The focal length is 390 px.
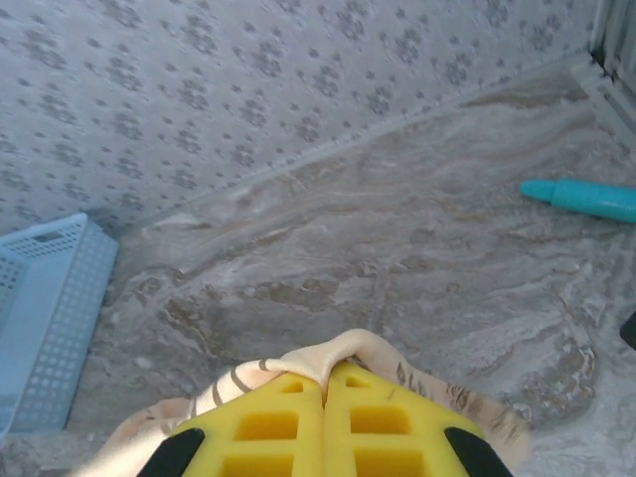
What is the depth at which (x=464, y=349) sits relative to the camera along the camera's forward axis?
39.7 cm

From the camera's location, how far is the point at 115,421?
52.0 centimetres

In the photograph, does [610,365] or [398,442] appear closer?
[398,442]

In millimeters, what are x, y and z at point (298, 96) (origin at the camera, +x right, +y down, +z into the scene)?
(-29, -202, 550)

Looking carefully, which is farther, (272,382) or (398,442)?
(272,382)

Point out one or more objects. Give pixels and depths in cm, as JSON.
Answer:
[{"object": "teal marker", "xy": [586, 197], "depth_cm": 39.3}]

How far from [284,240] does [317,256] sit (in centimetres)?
6.3

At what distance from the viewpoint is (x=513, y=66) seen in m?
0.544

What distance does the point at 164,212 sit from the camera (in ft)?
2.282

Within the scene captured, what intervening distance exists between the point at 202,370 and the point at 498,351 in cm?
35.9

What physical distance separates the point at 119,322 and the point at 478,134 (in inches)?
23.58

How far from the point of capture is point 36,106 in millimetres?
517

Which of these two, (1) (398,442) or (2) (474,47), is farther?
(2) (474,47)

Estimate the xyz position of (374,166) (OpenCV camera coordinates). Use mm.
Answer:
(79, -104, 559)

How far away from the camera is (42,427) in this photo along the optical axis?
517mm

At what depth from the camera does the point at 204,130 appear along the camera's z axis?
58.0cm

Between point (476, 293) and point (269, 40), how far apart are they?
0.388 metres

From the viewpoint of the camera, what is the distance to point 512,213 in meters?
0.446
